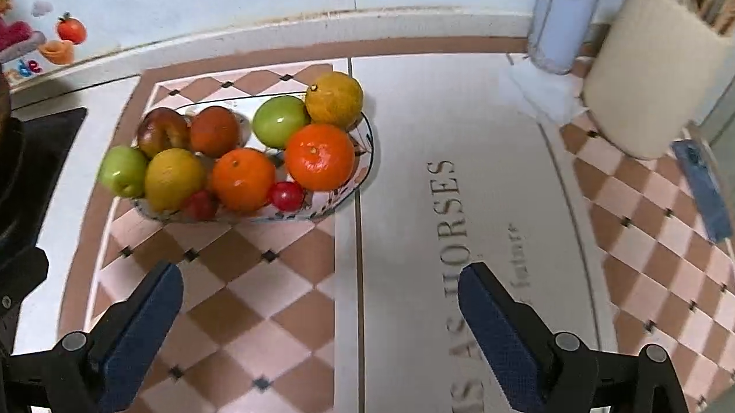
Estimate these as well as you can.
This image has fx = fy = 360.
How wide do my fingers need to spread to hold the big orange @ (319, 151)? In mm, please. 61 millimeters
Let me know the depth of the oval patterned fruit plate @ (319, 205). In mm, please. 329 millimeters
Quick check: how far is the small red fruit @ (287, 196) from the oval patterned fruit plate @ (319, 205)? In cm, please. 3.2 centimeters
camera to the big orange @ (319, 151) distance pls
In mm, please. 313 millimeters
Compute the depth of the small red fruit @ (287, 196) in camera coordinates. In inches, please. 12.5 inches
